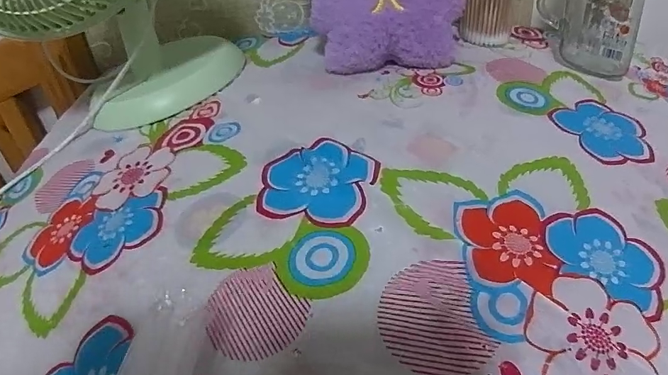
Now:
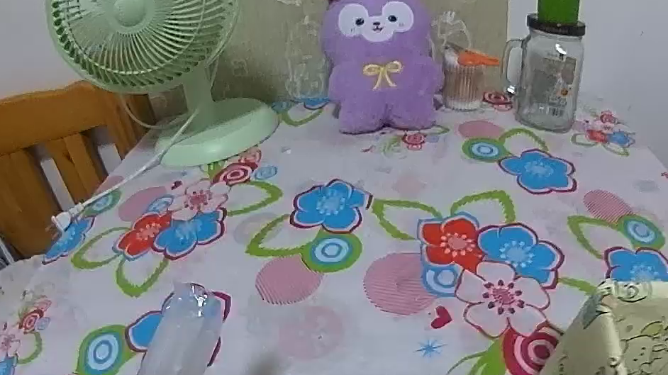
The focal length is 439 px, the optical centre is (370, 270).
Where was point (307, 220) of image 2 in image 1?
[282, 204]
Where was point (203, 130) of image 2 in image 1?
[145, 79]
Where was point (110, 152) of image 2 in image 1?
[49, 117]
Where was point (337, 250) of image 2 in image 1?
[330, 257]
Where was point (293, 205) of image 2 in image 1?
[262, 180]
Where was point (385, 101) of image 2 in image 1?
[389, 29]
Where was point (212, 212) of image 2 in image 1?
[148, 195]
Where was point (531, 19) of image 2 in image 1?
out of view
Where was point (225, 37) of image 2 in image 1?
out of view
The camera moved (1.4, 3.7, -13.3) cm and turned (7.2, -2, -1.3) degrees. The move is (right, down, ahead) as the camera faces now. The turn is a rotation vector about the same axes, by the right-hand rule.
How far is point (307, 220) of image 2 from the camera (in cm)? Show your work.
Match in image 1: (282, 204)
Lens distortion: small
With the camera's turn undone = (282, 204) rotated by (-7.2, 2, 1.3) degrees = (300, 258)
Parallax in y = 258 − 220 = 38 px
Pixels from centre = 258 − 270 = -12 px
Depth = (focal length × move down − pixels from centre × move ahead) / parallax = (439 × 3.7 − (-12) × (-13.3)) / 38 = (1624.3 − 159.6) / 38 = 1464.7 / 38 = 38.5 cm
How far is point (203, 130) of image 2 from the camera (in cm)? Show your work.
Match in image 1: (145, 79)
Lens distortion: too large to triangulate
Estimated depth ≈ 51.7 cm
